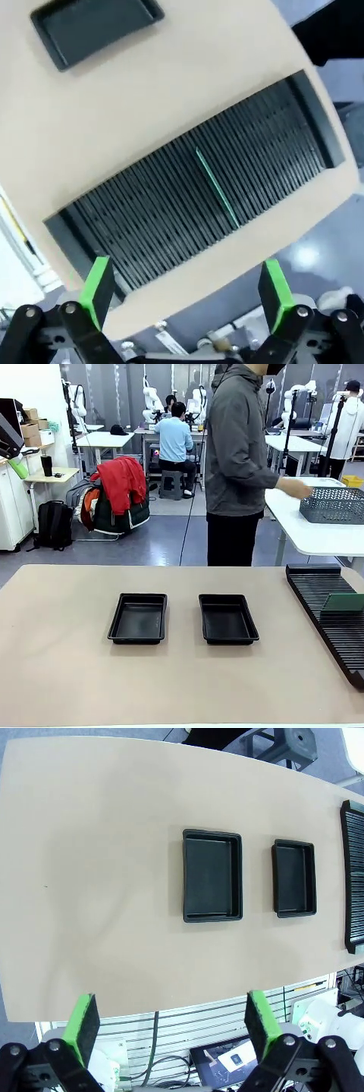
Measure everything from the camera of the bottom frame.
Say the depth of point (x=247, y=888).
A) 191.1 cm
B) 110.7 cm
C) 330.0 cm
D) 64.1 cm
D) 64.1 cm
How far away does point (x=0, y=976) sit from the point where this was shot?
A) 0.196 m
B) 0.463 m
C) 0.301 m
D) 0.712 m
B) 0.463 m
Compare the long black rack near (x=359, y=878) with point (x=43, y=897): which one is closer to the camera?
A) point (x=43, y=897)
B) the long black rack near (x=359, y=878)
A) point (x=43, y=897)
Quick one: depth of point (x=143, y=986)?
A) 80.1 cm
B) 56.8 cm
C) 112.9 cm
B) 56.8 cm
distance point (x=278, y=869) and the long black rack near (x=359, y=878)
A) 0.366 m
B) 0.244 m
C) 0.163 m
A) 0.366 m
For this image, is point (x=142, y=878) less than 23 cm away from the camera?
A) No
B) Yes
A) No
